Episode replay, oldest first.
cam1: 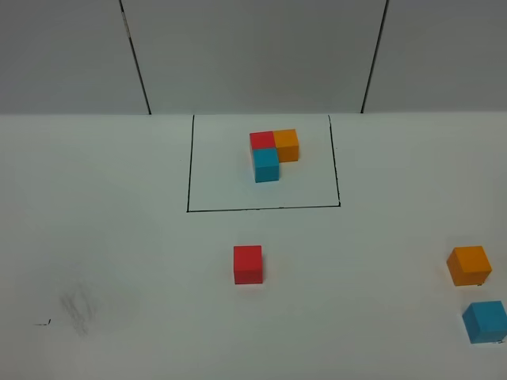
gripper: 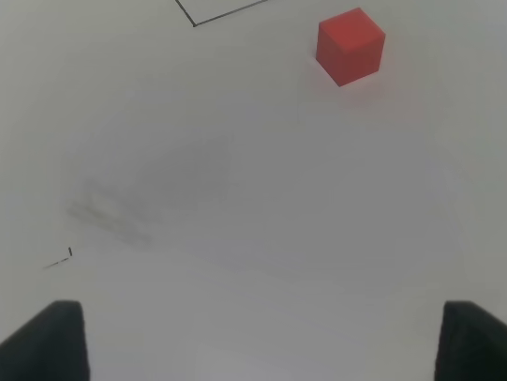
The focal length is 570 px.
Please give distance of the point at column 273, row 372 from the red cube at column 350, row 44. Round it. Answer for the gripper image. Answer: 0.25 meters
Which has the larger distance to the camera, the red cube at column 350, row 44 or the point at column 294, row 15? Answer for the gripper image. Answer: the point at column 294, row 15
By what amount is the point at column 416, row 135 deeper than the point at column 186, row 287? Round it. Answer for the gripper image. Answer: 0.06 meters
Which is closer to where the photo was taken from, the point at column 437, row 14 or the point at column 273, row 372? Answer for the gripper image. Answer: the point at column 273, row 372
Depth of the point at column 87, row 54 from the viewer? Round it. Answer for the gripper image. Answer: 0.50 meters
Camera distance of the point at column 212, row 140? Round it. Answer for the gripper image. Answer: 0.44 meters
